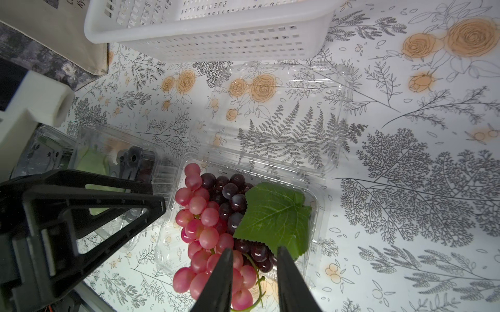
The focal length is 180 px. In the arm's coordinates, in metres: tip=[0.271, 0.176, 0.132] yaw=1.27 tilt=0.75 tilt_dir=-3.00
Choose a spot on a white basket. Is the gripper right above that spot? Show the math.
White basket: at (176, 30)
Going straight down, the gripper lands at: (278, 235)
Gap right in the image ≈ -0.090 m
Gap up in the image ≈ 0.181 m
Image right, in the arm's axes = (cos(yaw), sin(yaw)) = (cos(1.27), sin(1.27)) = (0.296, 0.955)
Image up, in the arm's axes = (-sin(yaw), cos(yaw)) = (-0.955, 0.296)
Move = gap right × image right + gap up × image up = -0.090 × (0.296, 0.955) + 0.181 × (-0.955, 0.296) = (-0.199, -0.032) m
Target = tip + move = (0.271, 0.176) + (-0.199, -0.032) = (0.072, 0.144) m
Distance to move = √((-0.199)² + (-0.032)²) = 0.202 m
Lined up (within 0.02 m)? 0.202 ≥ 0.02, so no
